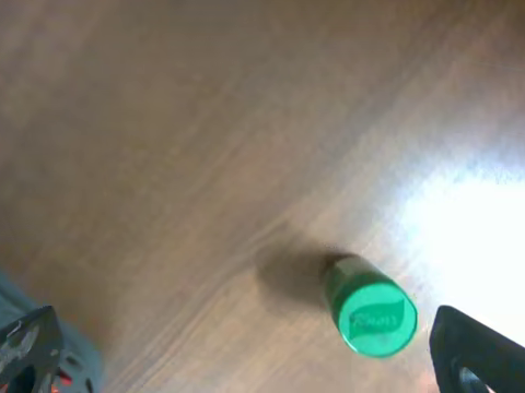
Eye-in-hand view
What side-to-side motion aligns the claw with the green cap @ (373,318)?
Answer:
Should be 0.101 m to the right.
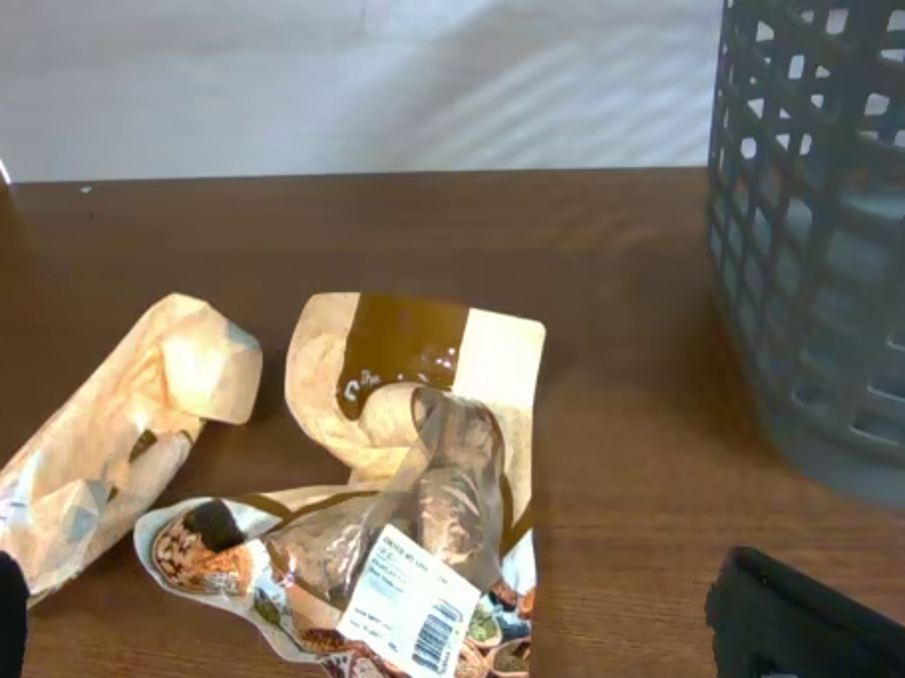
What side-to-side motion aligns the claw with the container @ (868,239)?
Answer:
Should be 0.162 m to the right.
